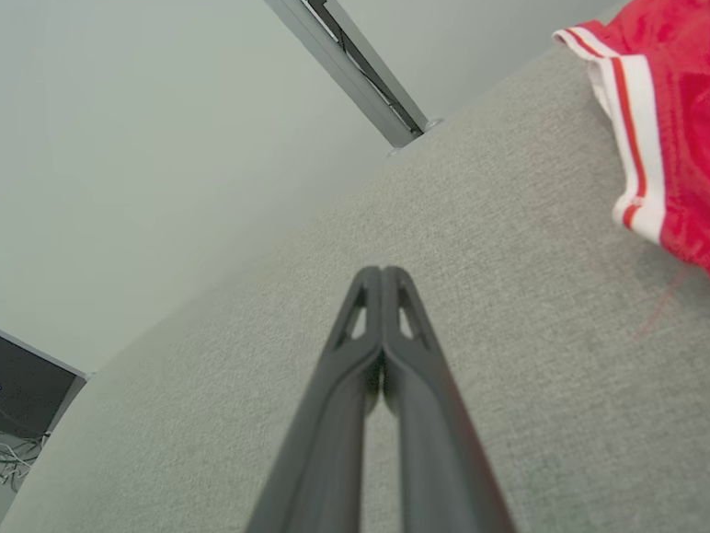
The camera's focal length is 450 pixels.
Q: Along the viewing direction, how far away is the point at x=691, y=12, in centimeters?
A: 16.3
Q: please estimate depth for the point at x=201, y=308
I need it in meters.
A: 0.509
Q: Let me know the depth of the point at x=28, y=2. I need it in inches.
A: 24.6
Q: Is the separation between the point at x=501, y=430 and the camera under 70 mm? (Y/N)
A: N
